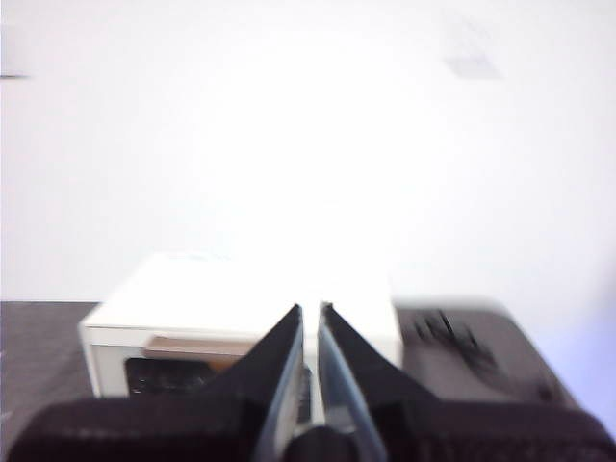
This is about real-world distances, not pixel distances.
How far are point <577, 211> and point <64, 77> from each other?

About 97.9 cm apart.

Is point <444, 94> less than 100 cm from the camera? True or false?

true

Can you tell if point <57, 172> is closer to the camera than point <185, 302>? True or false?

false

In this picture, how far from the camera is point <302, 246>?

87.9 cm, roughly.

From the camera, how far is point <64, 77>?

76.3 cm or so.

From point <302, 246>, how far is point <185, 302>?

It's about 37.8 cm.

How much distance separates the camera from point <577, 211>?

84.8 cm.

What distance separates point <444, 94> from point <442, 236>?

They're about 27.2 cm apart.

